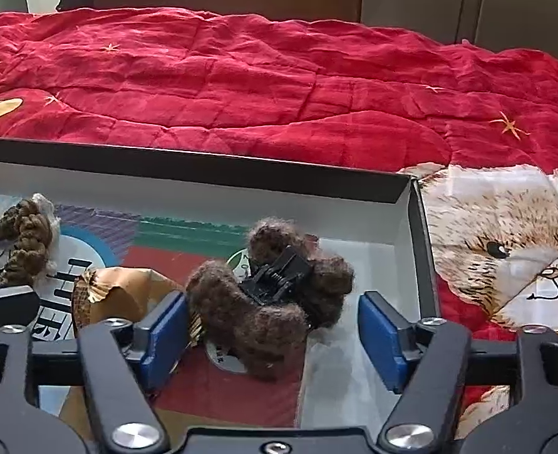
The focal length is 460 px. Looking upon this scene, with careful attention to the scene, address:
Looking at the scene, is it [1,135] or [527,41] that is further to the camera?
[527,41]

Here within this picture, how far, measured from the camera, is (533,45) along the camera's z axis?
43.27 inches

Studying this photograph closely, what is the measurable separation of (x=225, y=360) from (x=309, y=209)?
0.08 metres

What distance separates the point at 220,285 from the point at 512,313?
0.433 ft

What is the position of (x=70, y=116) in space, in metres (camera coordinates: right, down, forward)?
(-0.148, -0.076, 0.302)

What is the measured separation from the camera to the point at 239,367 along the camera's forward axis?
0.17 meters

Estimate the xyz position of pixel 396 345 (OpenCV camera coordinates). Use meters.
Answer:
(0.026, 0.026, 0.098)

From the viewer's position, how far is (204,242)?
0.21 meters

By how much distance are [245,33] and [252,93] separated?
0.412 ft

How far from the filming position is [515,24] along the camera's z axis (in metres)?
1.08

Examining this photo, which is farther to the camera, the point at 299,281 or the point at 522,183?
the point at 522,183

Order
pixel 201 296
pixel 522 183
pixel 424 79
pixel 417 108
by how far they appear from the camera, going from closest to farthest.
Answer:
pixel 201 296 → pixel 522 183 → pixel 417 108 → pixel 424 79

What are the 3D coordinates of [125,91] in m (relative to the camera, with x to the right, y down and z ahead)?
(-0.118, -0.102, 0.334)

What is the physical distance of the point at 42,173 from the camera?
22.2 cm

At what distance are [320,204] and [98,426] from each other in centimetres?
16.4

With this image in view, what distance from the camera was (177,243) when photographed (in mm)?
210

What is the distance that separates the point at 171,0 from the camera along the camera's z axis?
59.5 cm

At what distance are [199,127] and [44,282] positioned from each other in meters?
0.15

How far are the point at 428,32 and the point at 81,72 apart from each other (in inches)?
42.36

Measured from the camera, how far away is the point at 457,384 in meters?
0.07

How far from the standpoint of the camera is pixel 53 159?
0.22 m

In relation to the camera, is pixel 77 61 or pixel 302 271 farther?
pixel 77 61

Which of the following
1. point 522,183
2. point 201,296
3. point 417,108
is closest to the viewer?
point 201,296
